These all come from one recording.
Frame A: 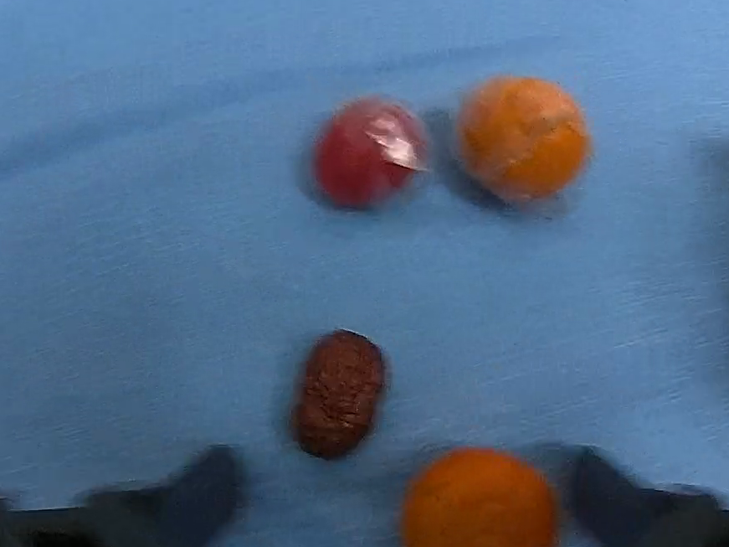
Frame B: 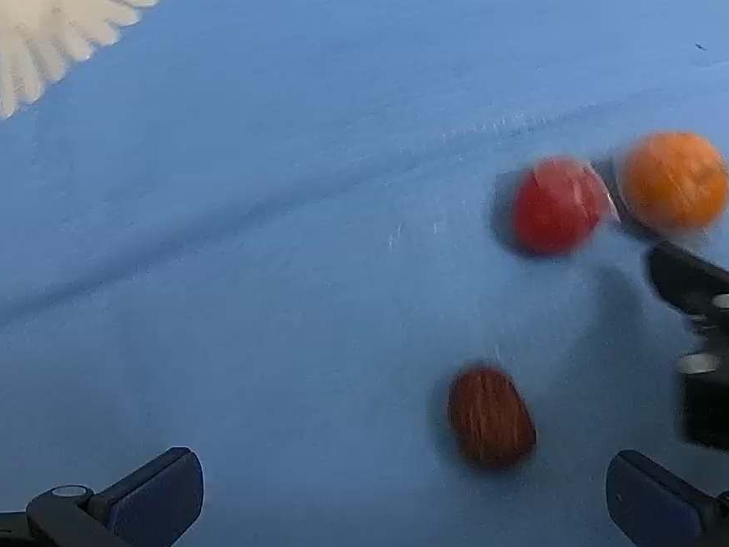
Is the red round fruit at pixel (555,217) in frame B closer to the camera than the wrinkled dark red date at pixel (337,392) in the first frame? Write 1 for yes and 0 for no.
0
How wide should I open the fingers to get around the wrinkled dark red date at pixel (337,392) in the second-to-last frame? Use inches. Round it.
1 in.
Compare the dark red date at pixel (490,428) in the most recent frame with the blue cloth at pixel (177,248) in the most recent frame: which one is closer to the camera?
The dark red date.
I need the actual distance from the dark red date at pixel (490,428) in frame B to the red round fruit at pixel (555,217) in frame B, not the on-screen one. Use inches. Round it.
3 in.
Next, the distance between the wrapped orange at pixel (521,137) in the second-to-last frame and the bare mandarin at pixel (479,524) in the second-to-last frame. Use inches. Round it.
4 in.
